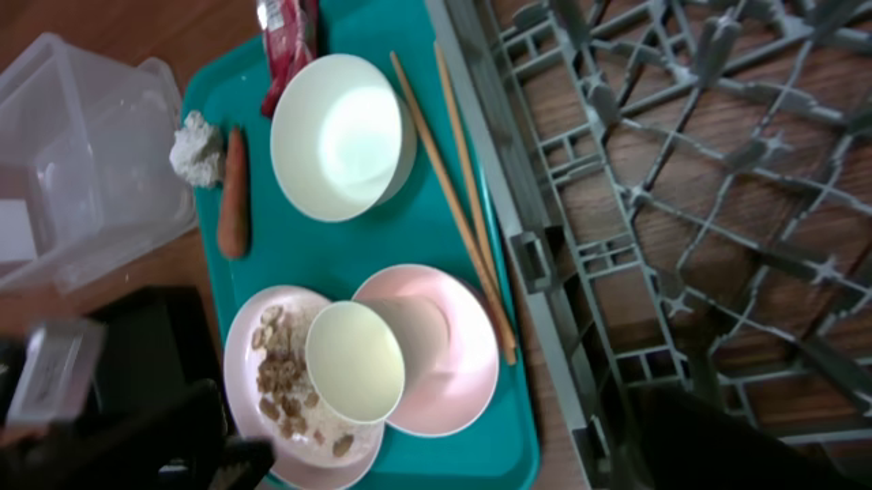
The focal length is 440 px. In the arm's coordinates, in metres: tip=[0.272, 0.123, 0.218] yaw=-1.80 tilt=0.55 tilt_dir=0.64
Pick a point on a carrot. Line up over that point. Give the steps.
Carrot: pixel (235, 226)
Going straight down, the gripper lands at: (549, 294)
Gap right in the image ≈ -0.302 m
Gap up in the image ≈ 0.024 m
Image right, in the arm's axes = (cos(yaw), sin(yaw)) = (cos(-1.80), sin(-1.80)) = (-0.227, -0.974)
Image up, in the arm's axes = (-sin(yaw), cos(yaw)) = (0.974, -0.227)
Move = gap right × image right + gap up × image up = -0.302 × (-0.227, -0.974) + 0.024 × (0.974, -0.227) = (0.092, 0.289) m
Target = tip + move = (0.272, 0.123) + (0.092, 0.289) = (0.364, 0.412) m
Length of the move = √(0.092² + 0.289²) = 0.303 m
Lined up before moving (within 0.02 m)? 0.303 ≥ 0.02, so no
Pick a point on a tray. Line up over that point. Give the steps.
Tray: pixel (485, 458)
Going straight down, the gripper lands at: (549, 294)
Gap right in the image ≈ -0.061 m
Gap up in the image ≈ -0.148 m
Image right, in the arm's axes = (cos(yaw), sin(yaw)) = (cos(-1.80), sin(-1.80)) = (-0.227, -0.974)
Image up, in the arm's axes = (-sin(yaw), cos(yaw)) = (0.974, -0.227)
Move = gap right × image right + gap up × image up = -0.061 × (-0.227, -0.974) + (-0.148) × (0.974, -0.227) = (-0.130, 0.093) m
Target = tip + move = (0.272, 0.123) + (-0.130, 0.093) = (0.142, 0.216) m
Length of the move = √((-0.130)² + 0.093²) = 0.160 m
Lined up before moving (within 0.02 m)? 0.160 ≥ 0.02, so no
